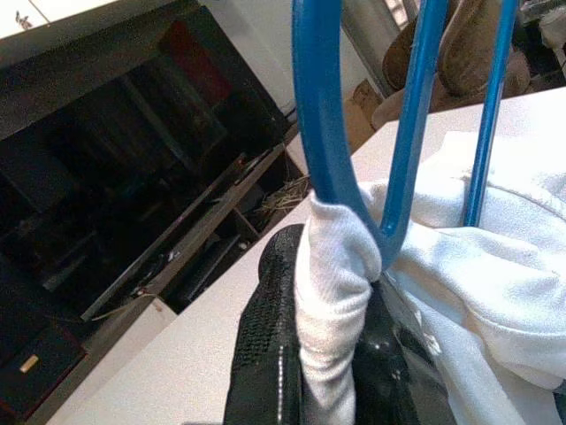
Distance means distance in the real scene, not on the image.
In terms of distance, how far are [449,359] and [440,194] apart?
5.2 centimetres

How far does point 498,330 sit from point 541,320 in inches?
0.47

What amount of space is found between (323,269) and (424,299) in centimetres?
5.5

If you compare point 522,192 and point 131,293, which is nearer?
point 522,192

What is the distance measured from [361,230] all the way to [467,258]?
5.5 cm

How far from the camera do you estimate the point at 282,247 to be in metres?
0.075

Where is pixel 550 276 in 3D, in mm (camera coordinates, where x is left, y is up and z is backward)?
(-74, -18, -99)

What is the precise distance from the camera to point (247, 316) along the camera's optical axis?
0.219ft

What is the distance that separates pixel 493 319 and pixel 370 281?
5.3 cm

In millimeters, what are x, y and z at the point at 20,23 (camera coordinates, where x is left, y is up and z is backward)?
(823, 591, -1107)

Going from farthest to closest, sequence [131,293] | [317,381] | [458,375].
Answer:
1. [131,293]
2. [458,375]
3. [317,381]

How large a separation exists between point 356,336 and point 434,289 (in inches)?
1.99

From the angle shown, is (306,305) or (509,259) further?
(509,259)

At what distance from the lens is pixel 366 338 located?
0.061m

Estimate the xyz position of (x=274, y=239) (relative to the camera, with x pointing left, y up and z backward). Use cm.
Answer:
(0.2, -0.6, -8.2)

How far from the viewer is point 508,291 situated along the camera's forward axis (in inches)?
3.76

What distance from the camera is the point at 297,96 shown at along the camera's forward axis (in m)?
0.060

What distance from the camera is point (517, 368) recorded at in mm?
99

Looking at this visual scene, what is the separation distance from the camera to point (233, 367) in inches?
2.39

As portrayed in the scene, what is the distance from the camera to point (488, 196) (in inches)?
4.75

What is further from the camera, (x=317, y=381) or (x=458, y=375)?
(x=458, y=375)

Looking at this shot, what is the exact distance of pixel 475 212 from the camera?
11.6cm

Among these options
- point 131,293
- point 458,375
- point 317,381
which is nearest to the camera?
point 317,381
